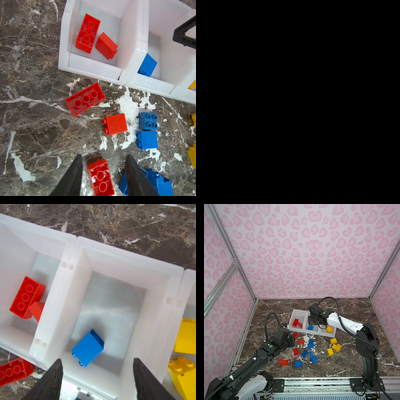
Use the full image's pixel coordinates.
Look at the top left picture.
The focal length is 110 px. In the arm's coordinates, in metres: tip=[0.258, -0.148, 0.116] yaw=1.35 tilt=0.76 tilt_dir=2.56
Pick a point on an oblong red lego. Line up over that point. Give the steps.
Oblong red lego: pixel (101, 178)
Where the gripper would land: (83, 143)
Error right in the picture ≈ 0.028 m
Error up in the picture ≈ -0.047 m
Picture right, in the arm's axes = (cos(yaw), sin(yaw)) = (cos(1.35), sin(1.35)) = (0.219, 0.976)
Picture up, in the arm's axes = (-sin(yaw), cos(yaw)) = (-0.976, 0.219)
Move = error right × picture right + error up × picture up = 0.028 × (0.219, 0.976) + (-0.047) × (-0.976, 0.219) = (0.052, 0.017) m
Goal = tip + move = (0.258, -0.148) + (0.052, 0.017) = (0.310, -0.131) m
Distance to move = √(0.052² + 0.017²) = 0.055 m
Lined up to begin with (within 0.02 m)? 0.055 ≥ 0.02, so no
